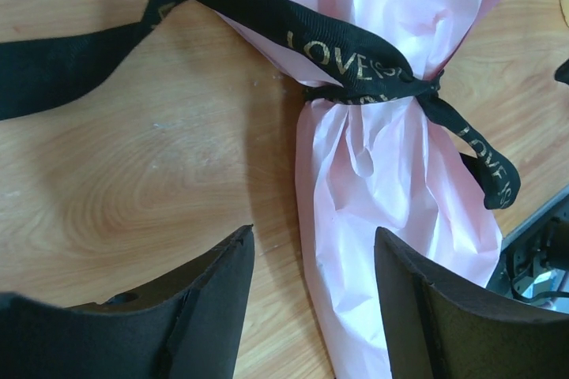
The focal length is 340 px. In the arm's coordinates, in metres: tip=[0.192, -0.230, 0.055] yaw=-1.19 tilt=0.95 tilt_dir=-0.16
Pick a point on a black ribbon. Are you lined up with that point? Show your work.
Black ribbon: pixel (36, 74)
Where the gripper would land, going straight down: (258, 214)
Offset right in the picture ≈ -0.093 m
Offset up in the picture ≈ 0.062 m
Picture right, in the arm's axes = (cos(yaw), sin(yaw)) = (cos(-1.19), sin(-1.19)) = (0.372, -0.928)
Picture up, in the arm's axes = (-sin(yaw), cos(yaw)) = (0.928, 0.372)
Move = offset right × picture right + offset up × picture up = -0.093 × (0.372, -0.928) + 0.062 × (0.928, 0.372) = (0.023, 0.109) m
Target = tip + move = (0.192, -0.230) + (0.023, 0.109) = (0.215, -0.121) m
Distance to move = √(0.023² + 0.109²) = 0.111 m
Lined up (within 0.02 m)? 0.111 ≥ 0.02, so no
